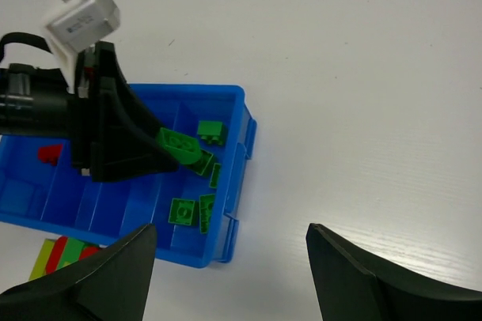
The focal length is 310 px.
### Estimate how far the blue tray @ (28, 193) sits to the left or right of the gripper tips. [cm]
31.1 left

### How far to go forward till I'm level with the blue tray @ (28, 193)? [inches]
8.6

